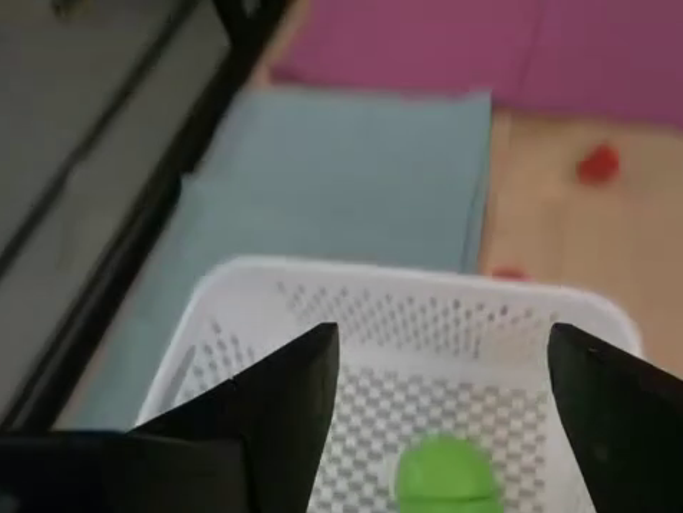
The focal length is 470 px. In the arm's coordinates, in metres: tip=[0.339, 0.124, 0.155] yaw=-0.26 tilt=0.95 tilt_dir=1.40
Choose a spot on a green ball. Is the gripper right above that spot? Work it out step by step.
Green ball: at (446, 487)
Where the gripper would land: (460, 453)
Offset right in the image ≈ -0.006 m
Offset up in the image ≈ -0.015 m
Image right, in the arm's axes = (cos(yaw), sin(yaw)) = (cos(-0.26), sin(-0.26)) = (0.966, -0.257)
Image up, in the arm's axes = (-sin(yaw), cos(yaw)) = (0.257, 0.966)
Move = offset right × image right + offset up × image up = -0.006 × (0.966, -0.257) + (-0.015) × (0.257, 0.966) = (-0.010, -0.013) m
Goal = tip + move = (0.339, 0.124) + (-0.010, -0.013) = (0.329, 0.111) m
Length of the move = √((-0.010)² + (-0.013)²) = 0.016 m
Lined up (within 0.02 m)? 0.016 < 0.02, so yes
